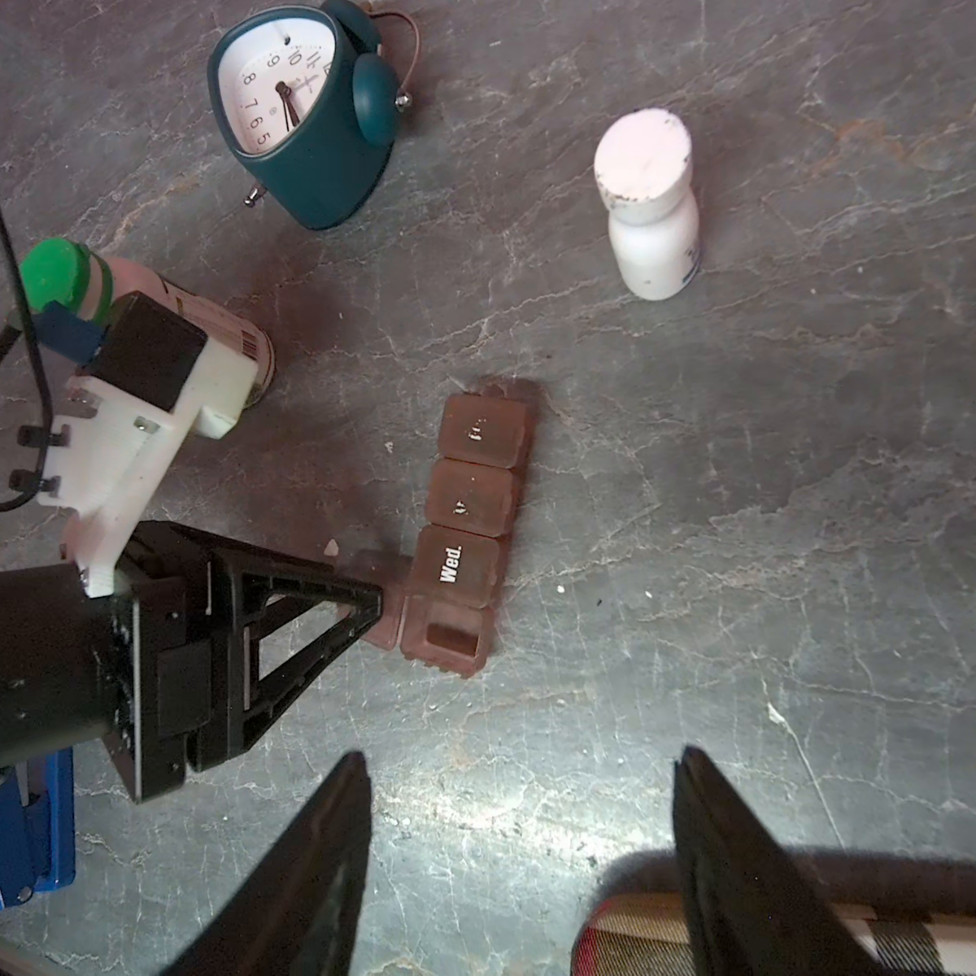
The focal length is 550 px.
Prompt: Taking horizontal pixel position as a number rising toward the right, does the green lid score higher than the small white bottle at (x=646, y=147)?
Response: no

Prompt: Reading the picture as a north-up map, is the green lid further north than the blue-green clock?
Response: no

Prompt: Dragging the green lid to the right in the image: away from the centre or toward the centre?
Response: toward the centre

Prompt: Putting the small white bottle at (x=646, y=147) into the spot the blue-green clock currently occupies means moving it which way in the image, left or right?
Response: left

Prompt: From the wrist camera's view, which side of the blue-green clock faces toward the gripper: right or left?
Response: right

